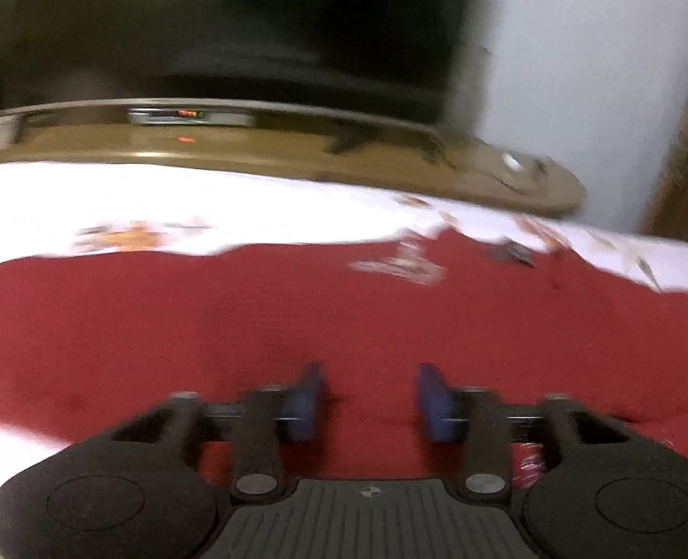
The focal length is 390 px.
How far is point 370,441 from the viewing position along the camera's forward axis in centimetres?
16.5

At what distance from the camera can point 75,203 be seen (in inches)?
11.34

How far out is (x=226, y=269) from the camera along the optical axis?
241 millimetres

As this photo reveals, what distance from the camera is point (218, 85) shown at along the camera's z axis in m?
0.706

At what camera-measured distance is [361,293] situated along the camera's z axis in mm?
250

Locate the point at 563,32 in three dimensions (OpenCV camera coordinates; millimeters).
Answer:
(612, -712, 843)

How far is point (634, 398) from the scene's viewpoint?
0.205 metres

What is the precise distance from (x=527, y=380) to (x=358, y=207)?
217 millimetres

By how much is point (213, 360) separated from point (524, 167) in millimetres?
938

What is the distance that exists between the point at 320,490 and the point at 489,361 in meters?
0.182

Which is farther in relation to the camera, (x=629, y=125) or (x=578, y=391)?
(x=629, y=125)

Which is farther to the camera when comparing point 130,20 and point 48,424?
point 130,20

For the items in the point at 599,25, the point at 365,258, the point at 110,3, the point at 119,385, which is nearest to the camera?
the point at 119,385

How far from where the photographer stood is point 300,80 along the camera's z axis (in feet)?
2.345

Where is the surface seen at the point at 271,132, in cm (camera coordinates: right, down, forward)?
(-14.9, -29.7, 76.3)

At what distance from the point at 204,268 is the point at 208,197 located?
0.118 meters

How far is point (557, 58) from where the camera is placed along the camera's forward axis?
2.937ft

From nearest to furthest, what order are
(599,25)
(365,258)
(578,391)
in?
(578,391), (365,258), (599,25)

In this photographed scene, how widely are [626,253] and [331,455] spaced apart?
0.470 m

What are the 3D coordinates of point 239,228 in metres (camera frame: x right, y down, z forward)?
(-0.081, -0.039, 0.299)

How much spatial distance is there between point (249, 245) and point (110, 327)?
114 millimetres

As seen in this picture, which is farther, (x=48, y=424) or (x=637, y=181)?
(x=637, y=181)

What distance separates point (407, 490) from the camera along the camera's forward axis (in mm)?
62
